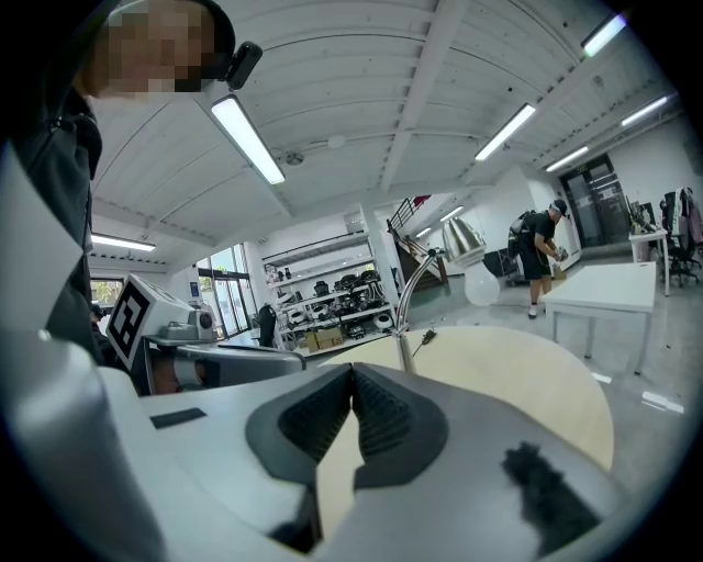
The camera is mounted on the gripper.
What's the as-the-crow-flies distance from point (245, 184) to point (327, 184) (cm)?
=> ~136.7 cm
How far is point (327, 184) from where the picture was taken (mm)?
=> 2675 mm from the camera.
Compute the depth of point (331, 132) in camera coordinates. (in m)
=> It's about 1.559 m away.
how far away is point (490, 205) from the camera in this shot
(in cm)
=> 361.7 cm from the camera.
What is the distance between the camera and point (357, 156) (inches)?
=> Approximately 83.5 in.
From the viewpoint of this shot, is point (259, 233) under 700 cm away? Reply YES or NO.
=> YES.
